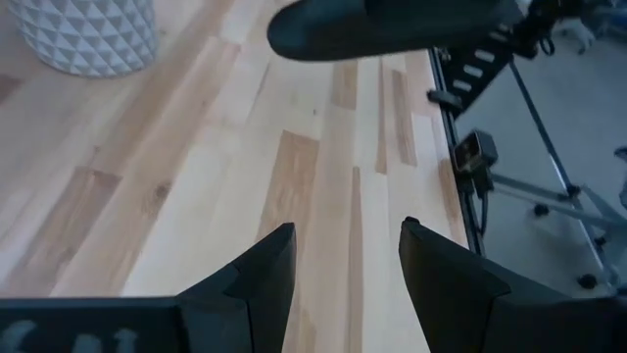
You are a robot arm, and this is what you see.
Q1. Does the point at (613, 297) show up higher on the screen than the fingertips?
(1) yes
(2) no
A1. 2

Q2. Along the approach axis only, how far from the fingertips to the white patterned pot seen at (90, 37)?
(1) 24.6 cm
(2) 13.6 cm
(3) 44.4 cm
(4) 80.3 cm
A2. 1

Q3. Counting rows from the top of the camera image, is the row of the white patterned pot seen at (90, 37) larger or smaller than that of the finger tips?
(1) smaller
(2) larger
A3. 1

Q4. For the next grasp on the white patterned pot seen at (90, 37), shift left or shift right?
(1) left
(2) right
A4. 1

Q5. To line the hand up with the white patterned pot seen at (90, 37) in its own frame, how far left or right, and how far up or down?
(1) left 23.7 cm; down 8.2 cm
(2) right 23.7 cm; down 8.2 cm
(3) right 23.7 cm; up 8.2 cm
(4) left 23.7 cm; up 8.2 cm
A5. 4

